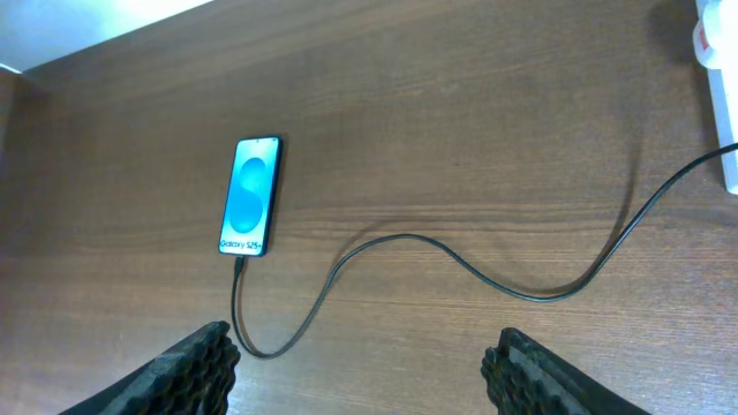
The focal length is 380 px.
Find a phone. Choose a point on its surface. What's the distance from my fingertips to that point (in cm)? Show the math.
Where the fingertips would meet: pixel (364, 343), depth ~ 9.5 cm
Phone: pixel (247, 214), depth ~ 48.6 cm
Forward = object depth - fingertip depth = 48.6 - 9.5 = 39.1 cm
Right of the fingertips ~ -15.3 cm
Down from the fingertips ~ -2.4 cm
Distance = sqrt(forward**2 + right**2 + down**2) = sqrt(39.1**2 + (-15.3)**2 + (-2.4)**2) = 42.1 cm
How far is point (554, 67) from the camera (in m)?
0.386
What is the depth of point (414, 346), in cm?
37.4
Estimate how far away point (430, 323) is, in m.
0.373
